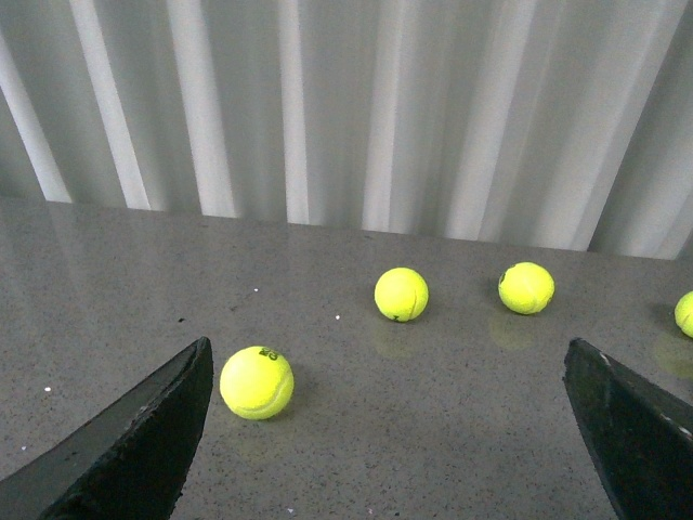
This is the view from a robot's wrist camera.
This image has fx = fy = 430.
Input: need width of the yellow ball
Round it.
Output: 6 cm
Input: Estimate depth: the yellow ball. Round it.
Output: 37 cm
